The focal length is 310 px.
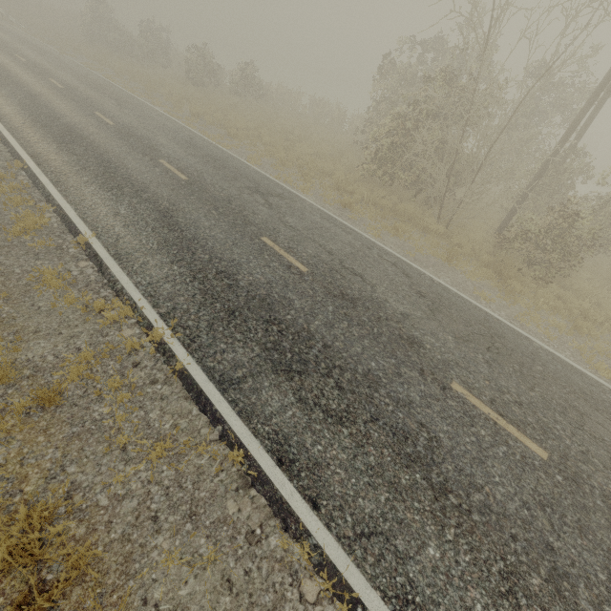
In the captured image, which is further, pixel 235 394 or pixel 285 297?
pixel 285 297

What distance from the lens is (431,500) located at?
418 centimetres

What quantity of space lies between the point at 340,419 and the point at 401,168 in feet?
42.6

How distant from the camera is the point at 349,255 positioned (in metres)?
8.87

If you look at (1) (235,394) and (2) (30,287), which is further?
(2) (30,287)

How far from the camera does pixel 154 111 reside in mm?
16141

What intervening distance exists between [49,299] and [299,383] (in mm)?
4850

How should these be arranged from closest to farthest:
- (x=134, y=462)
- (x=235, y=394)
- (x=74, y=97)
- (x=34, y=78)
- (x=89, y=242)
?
(x=134, y=462)
(x=235, y=394)
(x=89, y=242)
(x=74, y=97)
(x=34, y=78)

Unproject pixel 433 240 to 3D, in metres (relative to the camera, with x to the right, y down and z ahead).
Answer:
(4.74, -2.41, 11.28)

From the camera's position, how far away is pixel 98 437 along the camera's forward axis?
4.08 metres

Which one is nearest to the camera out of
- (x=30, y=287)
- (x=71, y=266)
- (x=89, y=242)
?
(x=30, y=287)

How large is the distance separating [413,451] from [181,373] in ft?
12.6

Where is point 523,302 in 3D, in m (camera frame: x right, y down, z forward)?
(6.82, -0.10, 9.55)

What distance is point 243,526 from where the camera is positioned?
12.1 ft

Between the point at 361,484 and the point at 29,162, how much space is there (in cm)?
1214

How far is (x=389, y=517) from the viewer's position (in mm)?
3932

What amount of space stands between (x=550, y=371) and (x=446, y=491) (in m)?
4.53

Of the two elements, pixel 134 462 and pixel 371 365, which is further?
pixel 371 365

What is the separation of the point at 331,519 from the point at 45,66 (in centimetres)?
2685

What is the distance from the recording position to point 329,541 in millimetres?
3643

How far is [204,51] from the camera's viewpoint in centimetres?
2352

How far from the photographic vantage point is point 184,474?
3.97m
